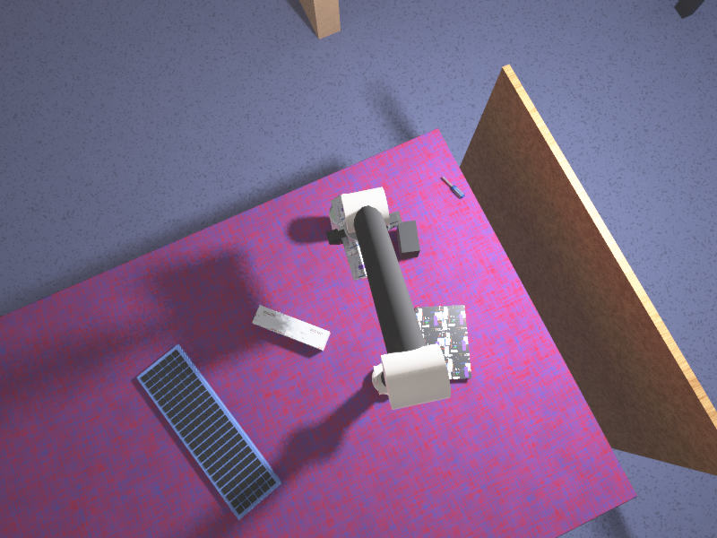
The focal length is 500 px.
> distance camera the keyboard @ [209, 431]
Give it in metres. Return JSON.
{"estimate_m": 1.24}
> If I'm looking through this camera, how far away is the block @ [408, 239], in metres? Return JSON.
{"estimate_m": 1.29}
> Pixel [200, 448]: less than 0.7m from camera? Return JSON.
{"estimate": false}
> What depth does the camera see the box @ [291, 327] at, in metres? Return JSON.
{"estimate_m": 1.27}
